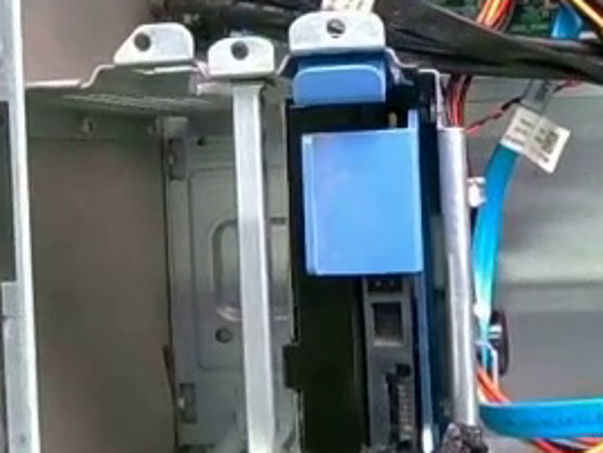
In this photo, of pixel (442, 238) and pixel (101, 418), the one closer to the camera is pixel (442, 238).
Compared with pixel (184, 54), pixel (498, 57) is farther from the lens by 66 millimeters.
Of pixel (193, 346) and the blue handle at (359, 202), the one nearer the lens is the blue handle at (359, 202).
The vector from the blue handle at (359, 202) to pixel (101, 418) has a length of 125 millimeters.
